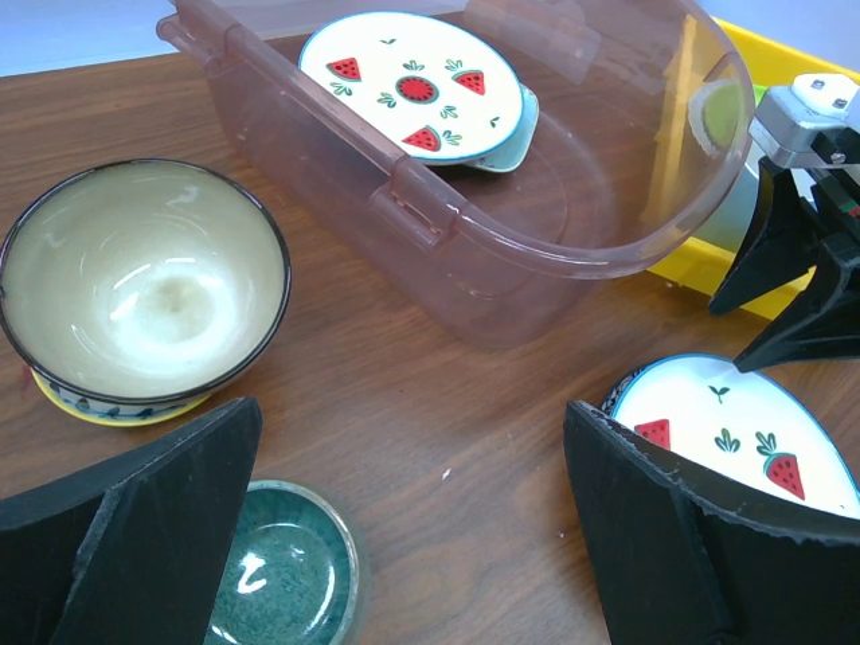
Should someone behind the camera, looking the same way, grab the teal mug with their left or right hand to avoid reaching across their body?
Left.
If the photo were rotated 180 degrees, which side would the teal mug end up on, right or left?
Right.
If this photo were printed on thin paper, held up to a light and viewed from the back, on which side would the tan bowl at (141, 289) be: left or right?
Right.
